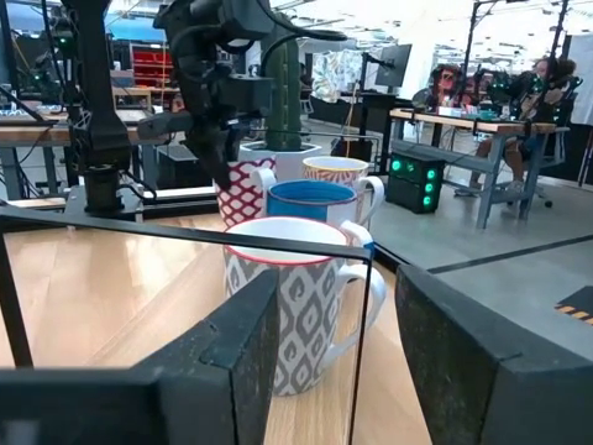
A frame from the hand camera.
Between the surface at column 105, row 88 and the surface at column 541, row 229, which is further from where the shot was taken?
The surface at column 541, row 229
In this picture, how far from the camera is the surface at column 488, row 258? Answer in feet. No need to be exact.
About 9 ft
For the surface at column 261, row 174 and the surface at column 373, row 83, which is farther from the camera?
The surface at column 373, row 83
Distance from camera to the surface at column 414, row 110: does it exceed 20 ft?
No
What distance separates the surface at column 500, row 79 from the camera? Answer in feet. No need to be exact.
About 11 ft
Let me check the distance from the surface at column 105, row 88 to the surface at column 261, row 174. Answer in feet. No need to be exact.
About 1 ft
